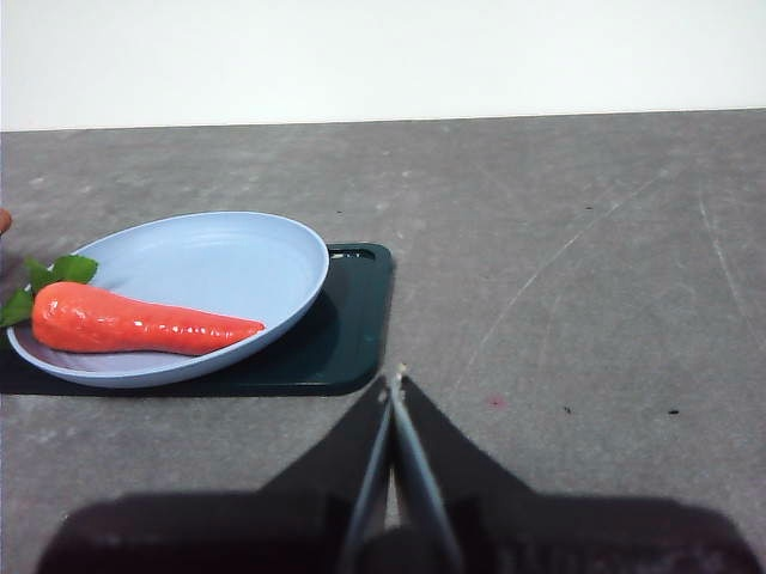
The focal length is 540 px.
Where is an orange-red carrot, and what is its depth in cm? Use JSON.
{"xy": [138, 331], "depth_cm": 30.7}
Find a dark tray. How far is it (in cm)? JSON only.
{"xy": [348, 324], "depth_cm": 34.4}
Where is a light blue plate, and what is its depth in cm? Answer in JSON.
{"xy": [229, 256], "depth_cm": 41.5}
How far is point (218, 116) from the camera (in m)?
0.758
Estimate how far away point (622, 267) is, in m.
0.389
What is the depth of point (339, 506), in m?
0.067
